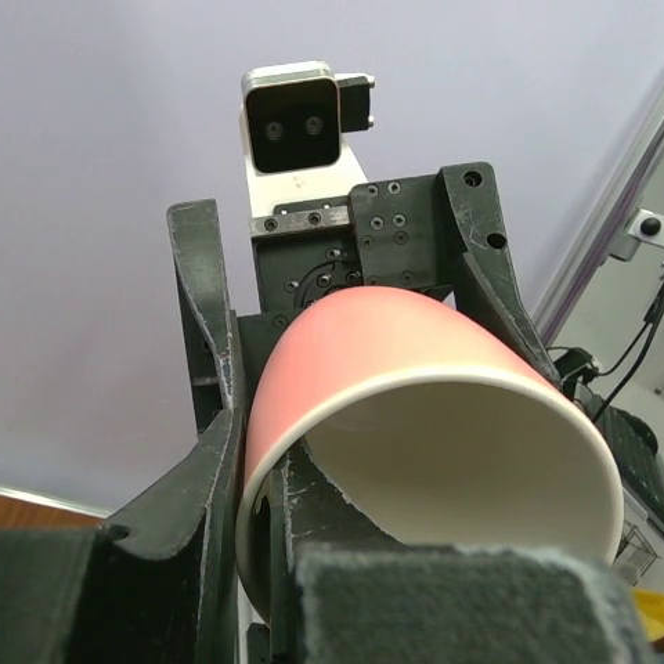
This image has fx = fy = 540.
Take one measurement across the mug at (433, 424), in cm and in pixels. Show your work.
Actual span ≈ 7.2 cm
Edges: (250, 423), (593, 425)
Span in pixels = sqrt((593 - 250)^2 + (425 - 423)^2) = 343 px
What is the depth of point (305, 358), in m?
0.131
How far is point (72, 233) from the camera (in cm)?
65.8
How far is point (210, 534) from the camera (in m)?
0.075
